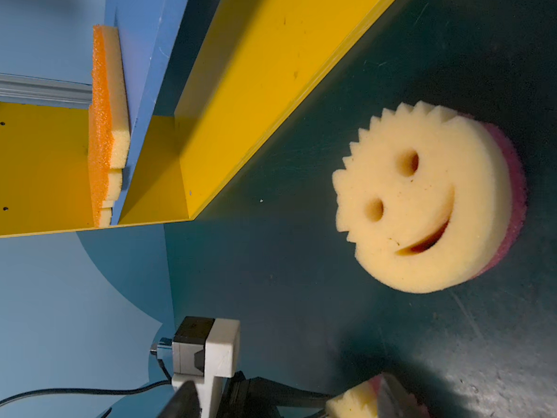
Operator: In the camera image, which one lacks the other on its right side: the round smiley sponge seen at (x=430, y=181) or the orange-topped sponge seen at (x=108, y=112)?
Robot: the round smiley sponge
Operator: To slide the round smiley sponge seen at (x=430, y=181) toward the centre of the photo, which side of it should I push, left or right?
Robot: right
Operator: Which word, left or right, makes 'the orange-topped sponge seen at (x=108, y=112) is not to the ___ of the gripper' false from the camera's view?
Robot: left
